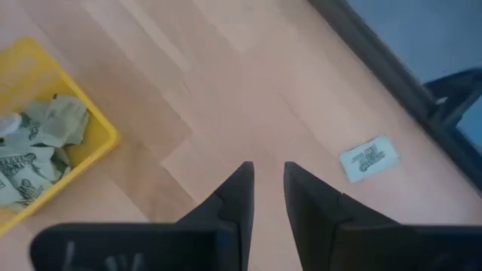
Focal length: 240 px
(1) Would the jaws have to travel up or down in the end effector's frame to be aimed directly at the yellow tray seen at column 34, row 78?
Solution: up
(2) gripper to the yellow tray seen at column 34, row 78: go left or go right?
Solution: left
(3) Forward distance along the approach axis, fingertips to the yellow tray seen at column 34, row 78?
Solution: roughly 0.133 m
